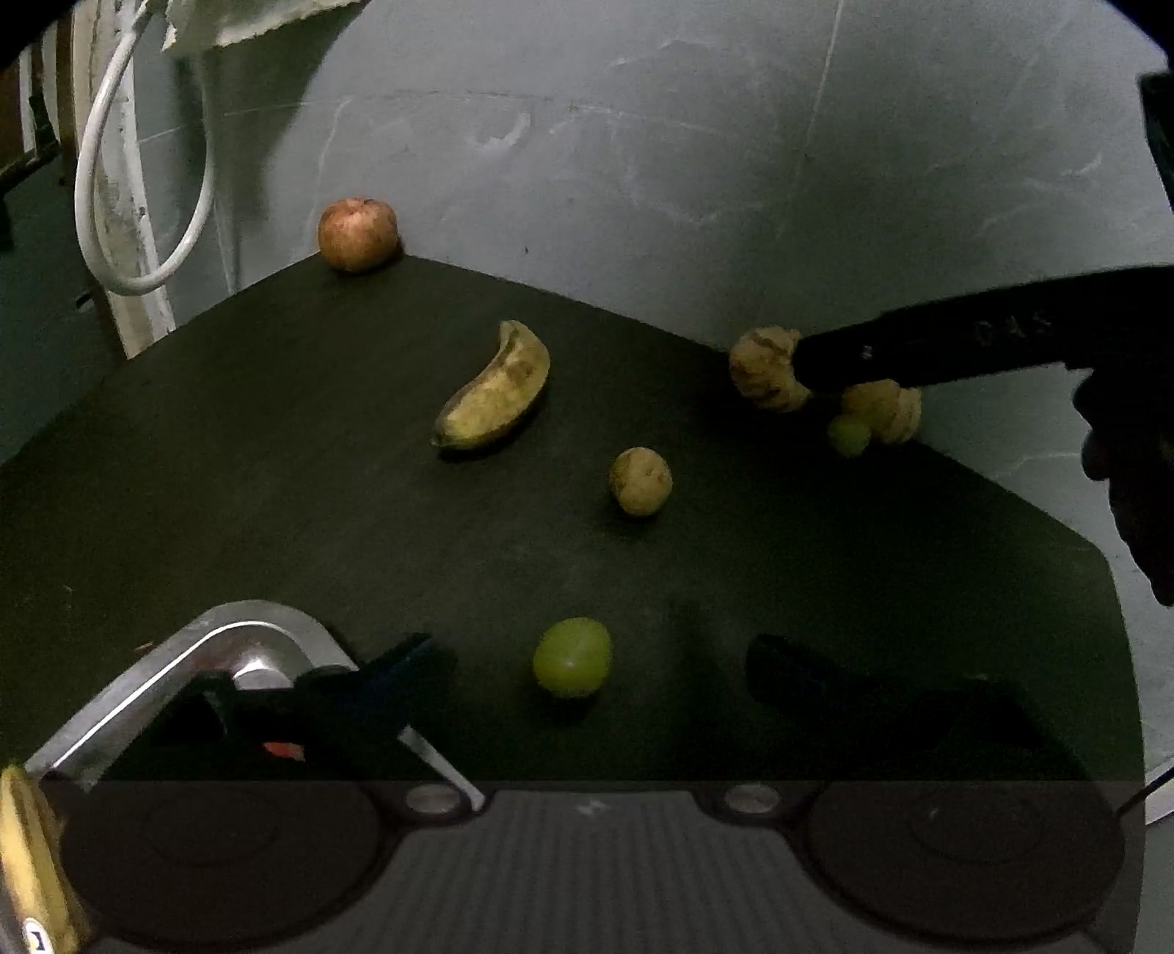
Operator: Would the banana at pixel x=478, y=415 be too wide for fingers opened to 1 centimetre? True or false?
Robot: True.
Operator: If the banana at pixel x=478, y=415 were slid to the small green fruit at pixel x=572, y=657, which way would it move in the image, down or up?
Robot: Down.
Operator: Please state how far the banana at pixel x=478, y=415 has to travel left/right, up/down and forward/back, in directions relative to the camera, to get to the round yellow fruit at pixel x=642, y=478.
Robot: Right 7.0 centimetres / down 2.8 centimetres / back 1.0 centimetres.
